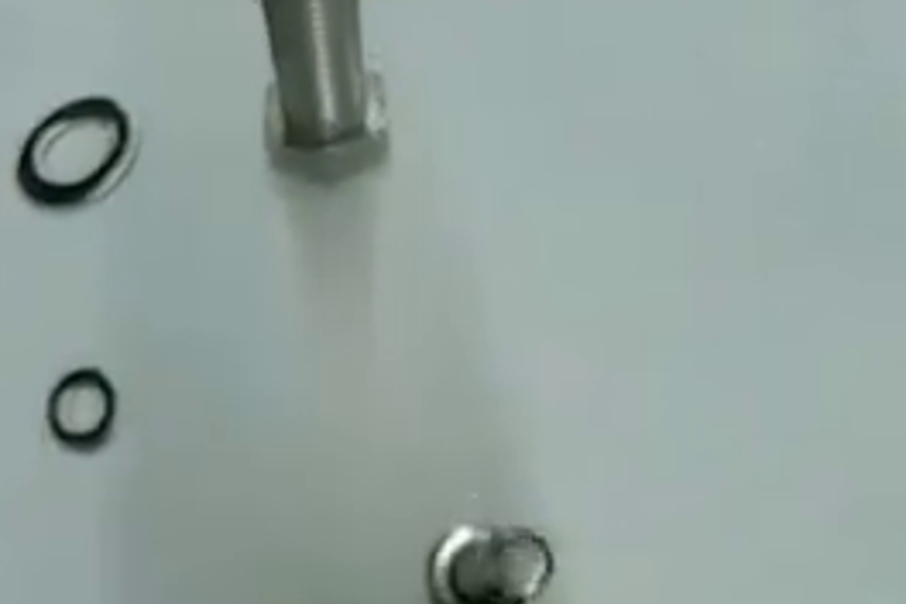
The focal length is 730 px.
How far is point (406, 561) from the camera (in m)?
0.144
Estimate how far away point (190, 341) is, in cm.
15.4
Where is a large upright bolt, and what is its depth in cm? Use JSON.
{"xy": [314, 29], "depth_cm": 12.5}
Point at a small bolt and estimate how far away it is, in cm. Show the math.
Location: (489, 567)
Edges: (427, 576), (550, 576)
Size in pixels = 550 - 427 = 123 px
True size: about 2.5 cm
Distance from the camera = focal length * true size / size in pixels = 730 * 2.5 / 123 = 14.8 cm
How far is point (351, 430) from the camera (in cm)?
15.1
